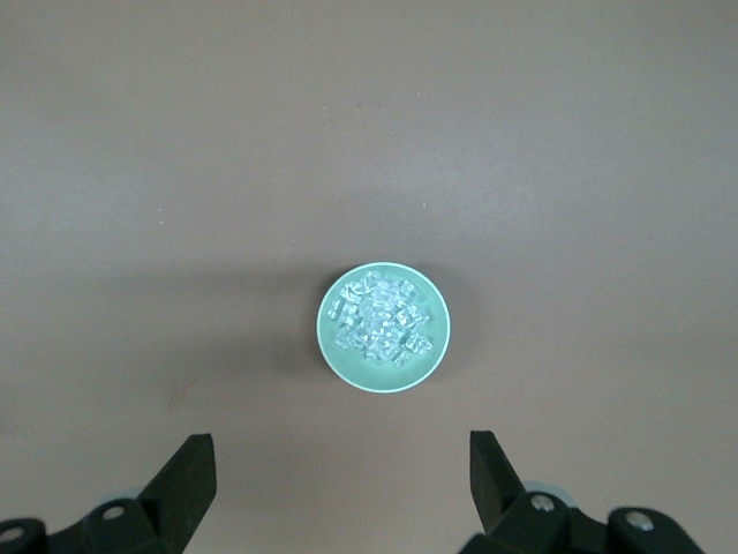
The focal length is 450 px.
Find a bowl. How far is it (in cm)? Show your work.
Pixel: (370, 375)
Endpoints: (317, 327), (450, 327)
Span in pixels = 450 - 317 = 133 px
Actual span ≈ 13.6 cm
Depth = focal length × actual span / span in pixels = 450 × 13.6 / 133 = 46.0 cm
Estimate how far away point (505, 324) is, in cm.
49.9
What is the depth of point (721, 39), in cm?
45.8
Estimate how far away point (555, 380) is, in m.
0.505
